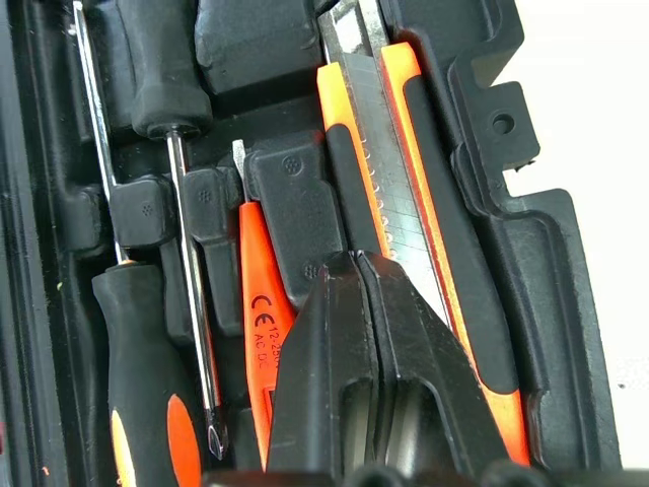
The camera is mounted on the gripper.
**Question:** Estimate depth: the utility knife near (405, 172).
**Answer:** 0.11 meters

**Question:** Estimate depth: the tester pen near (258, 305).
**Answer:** 0.11 meters

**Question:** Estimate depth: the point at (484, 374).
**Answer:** 0.10 meters

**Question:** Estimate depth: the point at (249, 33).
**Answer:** 0.11 meters

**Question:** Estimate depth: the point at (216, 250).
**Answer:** 0.11 meters

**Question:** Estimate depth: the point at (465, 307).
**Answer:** 0.10 meters

